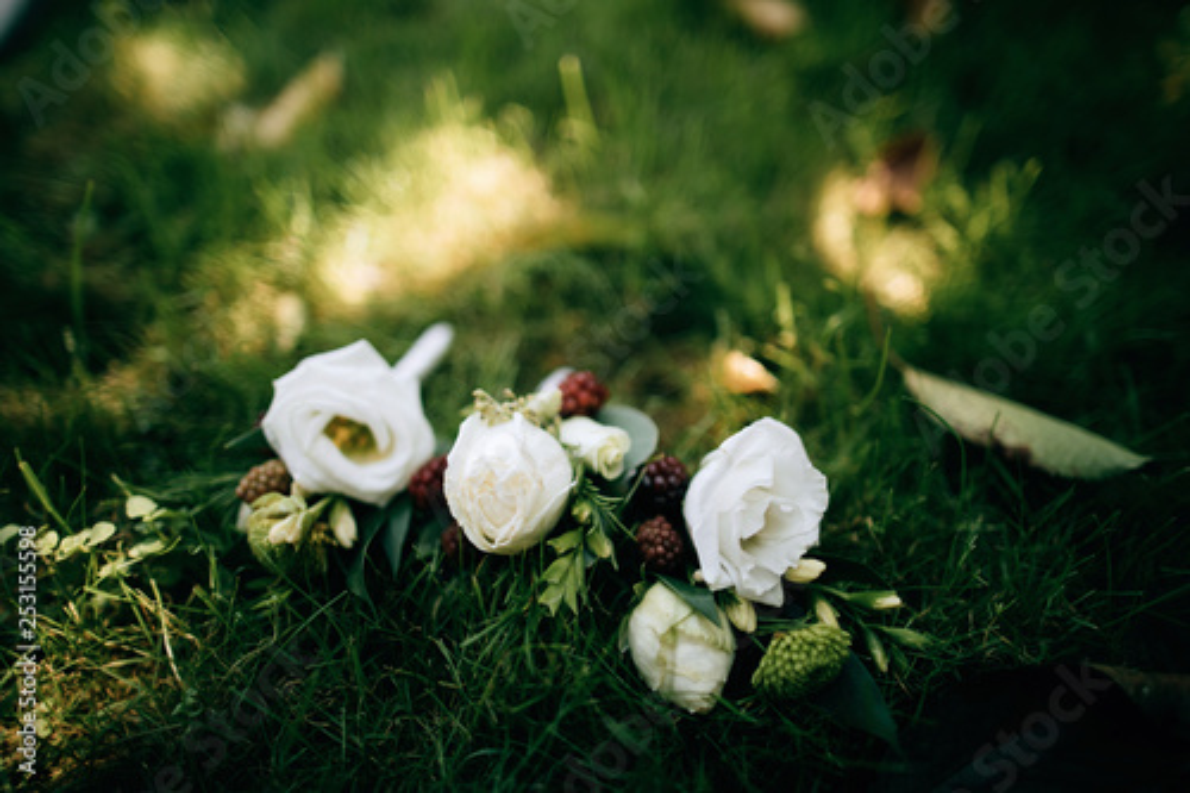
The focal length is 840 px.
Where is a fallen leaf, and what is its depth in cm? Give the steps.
Position in the image: (1019, 429)
Edge pixels: (905, 384), (1136, 467)
Apparent span = √((1136 − 905)² + (467 − 384)²) = 245 px
Actual span ≈ 9.5 cm
Distance = focal length × actual span ÷ apparent span = 840 × 9.5 ÷ 245 = 32.6 cm
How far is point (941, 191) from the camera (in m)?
0.452
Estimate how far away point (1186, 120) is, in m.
0.446
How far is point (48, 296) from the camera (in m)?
0.413
